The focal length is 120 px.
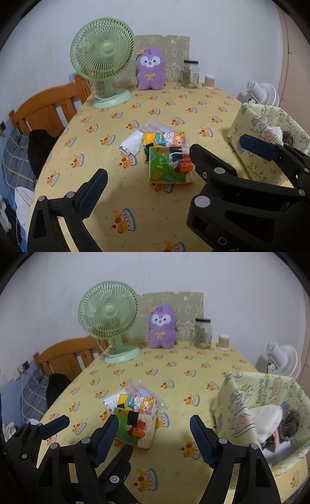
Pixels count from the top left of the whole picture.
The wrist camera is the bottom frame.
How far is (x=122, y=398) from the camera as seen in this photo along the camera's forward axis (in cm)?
22.7

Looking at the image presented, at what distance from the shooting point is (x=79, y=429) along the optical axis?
0.699ft

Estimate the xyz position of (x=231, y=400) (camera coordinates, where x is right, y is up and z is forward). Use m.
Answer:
(0.100, -0.019, 0.130)

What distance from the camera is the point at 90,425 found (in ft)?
0.737

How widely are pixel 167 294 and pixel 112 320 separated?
347mm

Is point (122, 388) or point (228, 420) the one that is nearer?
point (228, 420)

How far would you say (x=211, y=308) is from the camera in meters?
0.479

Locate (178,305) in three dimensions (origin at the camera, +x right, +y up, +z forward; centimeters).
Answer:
(12.8, 40.8, 50.5)

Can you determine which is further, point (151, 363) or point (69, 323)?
point (69, 323)

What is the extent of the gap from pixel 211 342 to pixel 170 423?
55.9 centimetres

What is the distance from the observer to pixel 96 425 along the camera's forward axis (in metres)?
0.226

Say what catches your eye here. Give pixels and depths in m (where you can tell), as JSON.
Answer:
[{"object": "white fan", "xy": [281, 361]}, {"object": "fabric bin", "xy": [242, 407], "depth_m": 0.102}]

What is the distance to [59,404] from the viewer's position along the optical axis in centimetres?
28.3

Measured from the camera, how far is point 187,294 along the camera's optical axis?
18.08 inches

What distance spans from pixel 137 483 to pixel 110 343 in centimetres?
72.2

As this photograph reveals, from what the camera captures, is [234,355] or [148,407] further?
[234,355]

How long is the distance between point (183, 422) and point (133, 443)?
101mm

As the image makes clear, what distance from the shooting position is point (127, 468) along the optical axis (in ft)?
0.276
